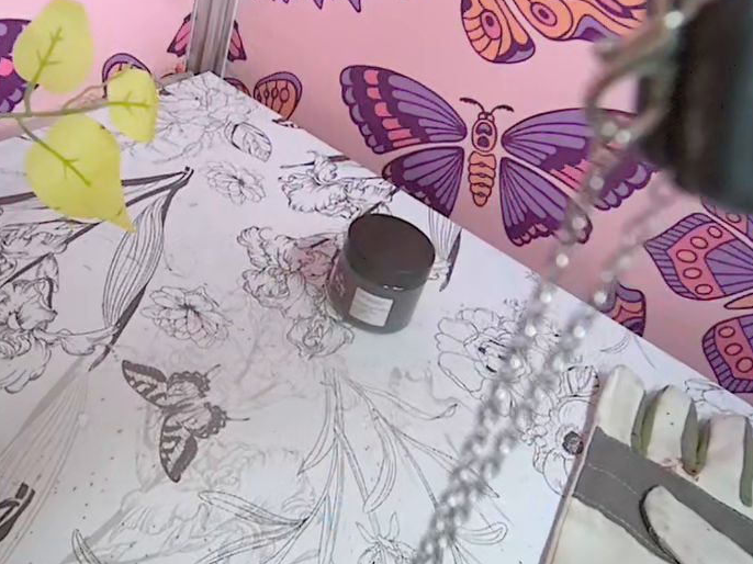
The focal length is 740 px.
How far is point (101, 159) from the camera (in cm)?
34.2
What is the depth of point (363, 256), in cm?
55.3
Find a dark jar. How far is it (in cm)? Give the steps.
Position in the image: (388, 256)
Edge pixels: (362, 326), (399, 218)
Size in the image = sqrt((399 - 362)^2 + (326 - 218)^2) = 114 px
True size ≈ 8.5 cm
Depth = focal length * true size / size in the image = 740 * 8.5 / 114 = 55.2 cm
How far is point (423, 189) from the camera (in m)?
0.793
